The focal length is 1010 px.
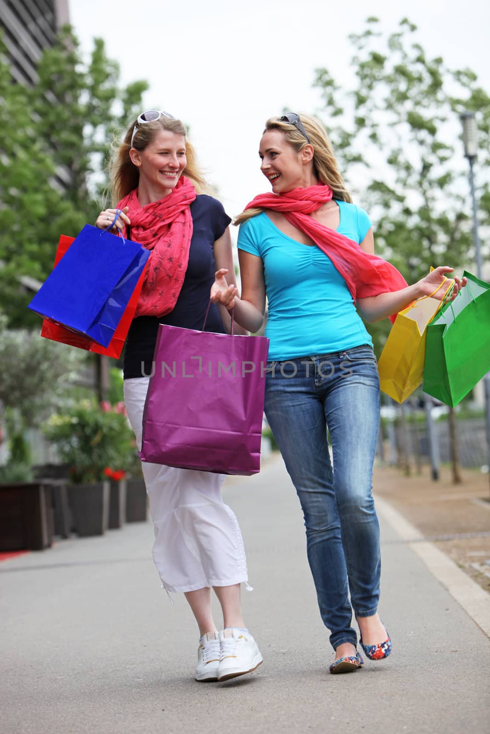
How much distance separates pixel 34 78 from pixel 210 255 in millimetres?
34464

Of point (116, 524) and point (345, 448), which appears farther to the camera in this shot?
point (116, 524)

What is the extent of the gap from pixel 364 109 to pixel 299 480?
1924 cm

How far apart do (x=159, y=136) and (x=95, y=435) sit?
10.1 metres

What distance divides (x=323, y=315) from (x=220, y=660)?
4.47ft

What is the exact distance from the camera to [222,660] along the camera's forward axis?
3764mm

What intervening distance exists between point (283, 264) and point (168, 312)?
1.60 ft

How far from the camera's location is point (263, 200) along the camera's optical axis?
13.3 ft

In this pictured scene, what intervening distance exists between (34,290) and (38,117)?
4.77 metres

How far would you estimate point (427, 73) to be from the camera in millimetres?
21766

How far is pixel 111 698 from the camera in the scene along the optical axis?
376cm

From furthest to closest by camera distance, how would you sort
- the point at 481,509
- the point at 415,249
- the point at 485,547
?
the point at 415,249 → the point at 481,509 → the point at 485,547

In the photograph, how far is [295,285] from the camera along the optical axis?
13.0ft

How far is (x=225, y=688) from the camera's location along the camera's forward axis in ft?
12.3

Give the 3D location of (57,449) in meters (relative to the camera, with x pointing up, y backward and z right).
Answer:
(-1.13, -13.87, -2.58)

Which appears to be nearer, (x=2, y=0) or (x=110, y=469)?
(x=110, y=469)

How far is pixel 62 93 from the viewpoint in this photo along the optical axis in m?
25.6

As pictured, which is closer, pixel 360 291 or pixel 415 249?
pixel 360 291

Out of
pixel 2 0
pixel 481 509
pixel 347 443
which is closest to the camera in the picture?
pixel 347 443

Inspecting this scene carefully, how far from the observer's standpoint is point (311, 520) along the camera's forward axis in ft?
12.8

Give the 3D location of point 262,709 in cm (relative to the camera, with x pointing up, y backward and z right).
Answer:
(-114, -335, 6)

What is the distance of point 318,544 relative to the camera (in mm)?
3887

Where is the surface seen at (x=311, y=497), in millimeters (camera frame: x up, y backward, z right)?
(-506, -3889, 257)
